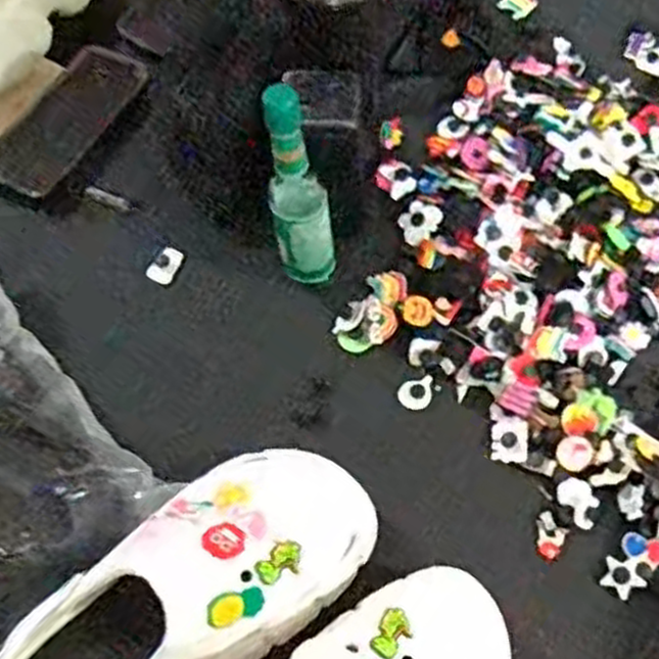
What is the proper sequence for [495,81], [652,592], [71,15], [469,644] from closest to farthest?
1. [469,644]
2. [652,592]
3. [495,81]
4. [71,15]

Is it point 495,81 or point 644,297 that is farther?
point 495,81

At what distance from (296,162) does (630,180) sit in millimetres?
291

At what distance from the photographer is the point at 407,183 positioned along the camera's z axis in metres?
0.656

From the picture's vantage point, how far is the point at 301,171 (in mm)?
527

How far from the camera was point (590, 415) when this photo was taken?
554mm

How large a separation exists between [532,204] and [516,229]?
0.116 ft

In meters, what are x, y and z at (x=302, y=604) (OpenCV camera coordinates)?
(-0.016, 0.166, 0.475)

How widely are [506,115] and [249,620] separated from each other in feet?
1.466

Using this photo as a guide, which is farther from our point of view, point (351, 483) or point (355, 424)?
point (355, 424)

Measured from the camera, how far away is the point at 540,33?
74.8 centimetres

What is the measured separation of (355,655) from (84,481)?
7.95 inches

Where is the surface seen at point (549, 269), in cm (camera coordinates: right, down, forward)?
(16.8, -4.5, 60.4)

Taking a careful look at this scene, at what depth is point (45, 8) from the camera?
80.0 centimetres

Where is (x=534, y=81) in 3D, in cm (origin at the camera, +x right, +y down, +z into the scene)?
(17.4, -20.8, 68.2)

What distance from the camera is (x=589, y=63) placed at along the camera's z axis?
71.1cm

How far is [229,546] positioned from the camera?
0.450 m

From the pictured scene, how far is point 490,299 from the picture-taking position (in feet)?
1.965

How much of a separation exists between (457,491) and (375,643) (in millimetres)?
153

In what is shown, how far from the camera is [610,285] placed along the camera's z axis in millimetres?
594

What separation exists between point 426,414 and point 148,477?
19.9 cm

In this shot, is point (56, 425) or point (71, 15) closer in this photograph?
point (56, 425)

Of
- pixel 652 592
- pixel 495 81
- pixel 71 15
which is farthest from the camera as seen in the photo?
pixel 71 15
